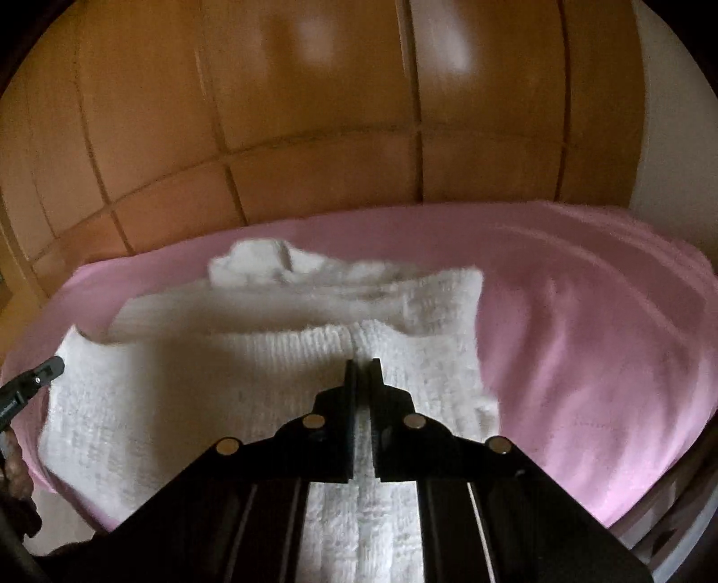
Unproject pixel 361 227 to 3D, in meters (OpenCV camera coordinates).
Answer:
(0.004, -0.125, 0.464)

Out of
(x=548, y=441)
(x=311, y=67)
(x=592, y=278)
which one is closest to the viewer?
(x=548, y=441)

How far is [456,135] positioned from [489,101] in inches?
4.39

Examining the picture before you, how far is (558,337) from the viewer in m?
0.229

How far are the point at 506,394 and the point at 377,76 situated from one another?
0.523m

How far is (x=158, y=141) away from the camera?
0.395m

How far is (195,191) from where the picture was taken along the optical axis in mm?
487

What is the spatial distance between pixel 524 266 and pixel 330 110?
1.378 feet

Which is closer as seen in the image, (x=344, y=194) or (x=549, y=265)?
(x=549, y=265)

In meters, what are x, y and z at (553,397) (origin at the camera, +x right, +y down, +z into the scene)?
(0.169, 0.085, 0.185)

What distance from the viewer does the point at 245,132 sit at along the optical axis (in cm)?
42.6

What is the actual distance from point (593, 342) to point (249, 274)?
1.324 ft

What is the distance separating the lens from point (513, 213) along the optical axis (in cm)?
46.0

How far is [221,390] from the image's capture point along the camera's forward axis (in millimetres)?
149

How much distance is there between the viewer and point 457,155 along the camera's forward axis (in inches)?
18.85

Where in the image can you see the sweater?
(225, 404)

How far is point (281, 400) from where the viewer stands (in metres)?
0.131

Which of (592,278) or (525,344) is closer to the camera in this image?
(525,344)
